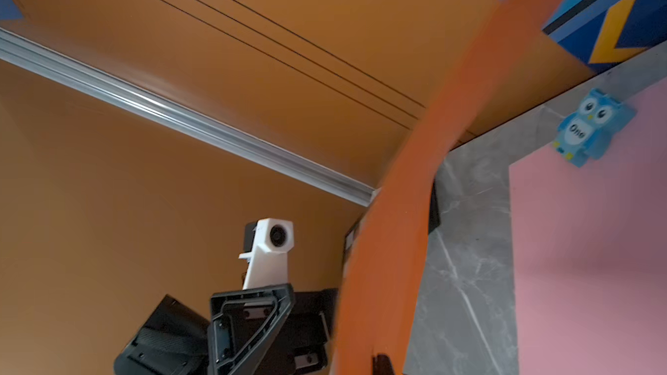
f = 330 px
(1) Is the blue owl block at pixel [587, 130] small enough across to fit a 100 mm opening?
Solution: yes
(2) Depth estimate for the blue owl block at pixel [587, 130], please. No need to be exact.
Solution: about 34 cm
